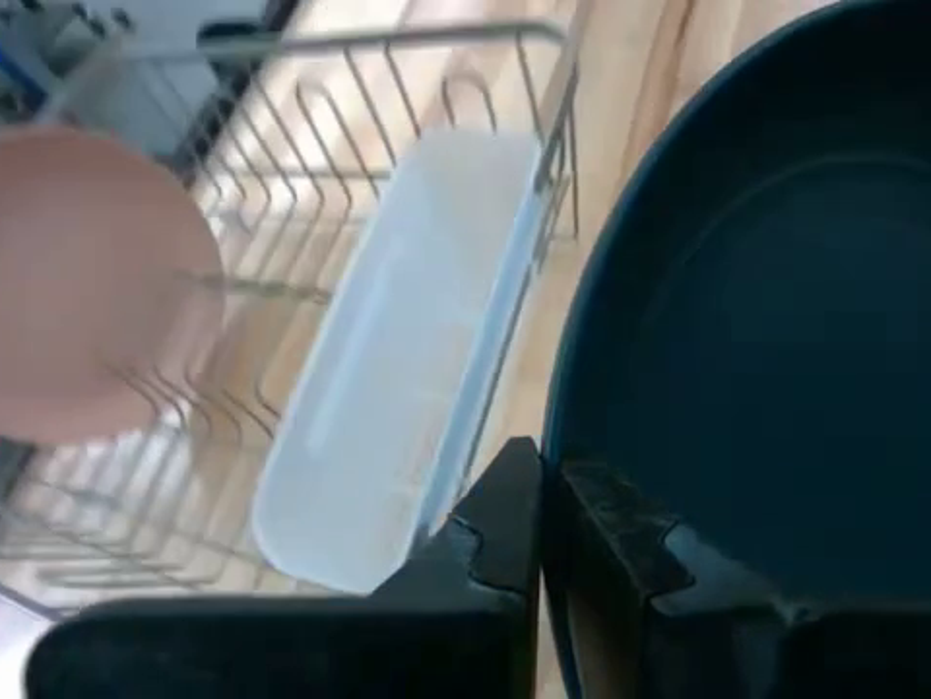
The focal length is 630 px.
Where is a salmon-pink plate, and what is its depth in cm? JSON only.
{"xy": [49, 253], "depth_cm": 38.1}
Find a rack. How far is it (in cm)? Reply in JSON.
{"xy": [109, 521], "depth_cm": 43.4}
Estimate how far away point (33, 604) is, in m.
0.421
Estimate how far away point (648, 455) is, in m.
0.134
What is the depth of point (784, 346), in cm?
14.5
